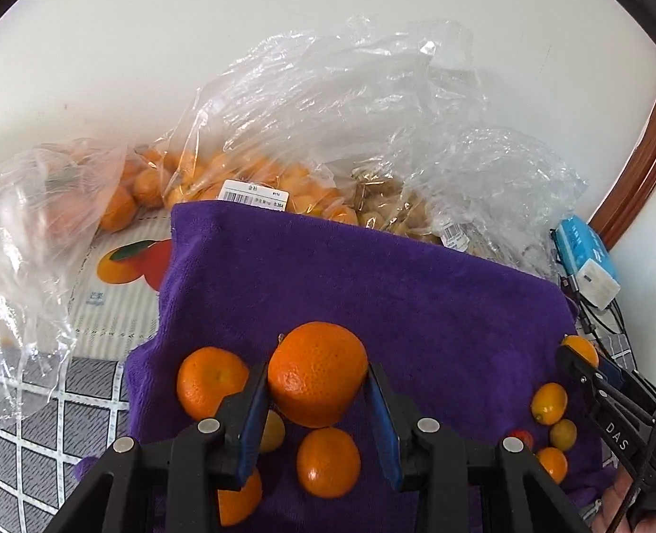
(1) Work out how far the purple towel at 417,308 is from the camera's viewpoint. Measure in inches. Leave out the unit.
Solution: 8.4
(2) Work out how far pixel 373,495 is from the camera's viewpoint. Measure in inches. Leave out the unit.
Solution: 4.8
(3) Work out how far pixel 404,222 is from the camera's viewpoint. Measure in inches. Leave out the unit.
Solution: 9.2
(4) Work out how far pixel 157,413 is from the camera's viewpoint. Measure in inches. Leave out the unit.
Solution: 4.2
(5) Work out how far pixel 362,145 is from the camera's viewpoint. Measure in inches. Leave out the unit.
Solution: 10.1
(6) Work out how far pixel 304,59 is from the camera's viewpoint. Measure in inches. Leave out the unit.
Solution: 7.2
